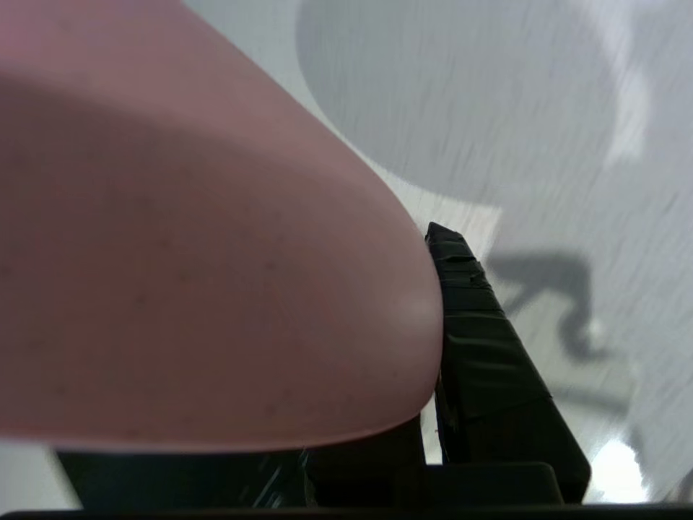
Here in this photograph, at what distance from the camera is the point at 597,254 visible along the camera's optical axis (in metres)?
0.195

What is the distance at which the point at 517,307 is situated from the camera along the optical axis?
0.726 feet

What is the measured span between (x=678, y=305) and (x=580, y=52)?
0.114 m

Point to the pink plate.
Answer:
[141, 238]

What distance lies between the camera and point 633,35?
0.187m

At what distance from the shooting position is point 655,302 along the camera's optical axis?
0.183 meters

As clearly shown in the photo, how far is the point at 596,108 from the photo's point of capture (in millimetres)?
196

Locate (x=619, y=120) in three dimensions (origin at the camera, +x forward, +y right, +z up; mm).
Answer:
(191, 114, 58)

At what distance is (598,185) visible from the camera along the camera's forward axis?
0.195 metres

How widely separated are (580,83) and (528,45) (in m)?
0.030

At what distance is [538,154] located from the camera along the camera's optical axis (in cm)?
20.8

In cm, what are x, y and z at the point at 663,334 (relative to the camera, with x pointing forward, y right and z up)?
(18.2, 12.7, -3.0)

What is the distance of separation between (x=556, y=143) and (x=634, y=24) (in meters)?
0.054

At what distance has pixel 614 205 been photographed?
19.2cm
